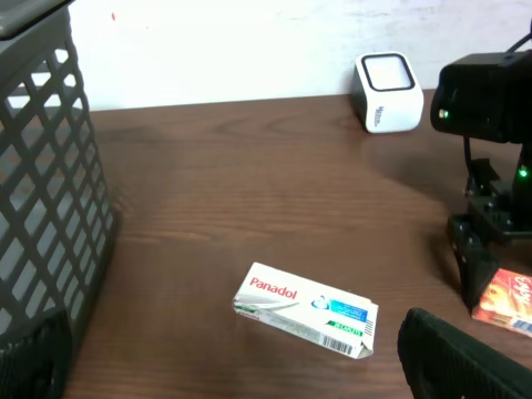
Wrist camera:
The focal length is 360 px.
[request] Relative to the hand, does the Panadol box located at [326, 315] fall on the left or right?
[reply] right
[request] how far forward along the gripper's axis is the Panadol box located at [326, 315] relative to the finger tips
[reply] approx. 7.0 in
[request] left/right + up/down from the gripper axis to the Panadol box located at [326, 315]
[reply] right 3.3 in and down 6.6 in
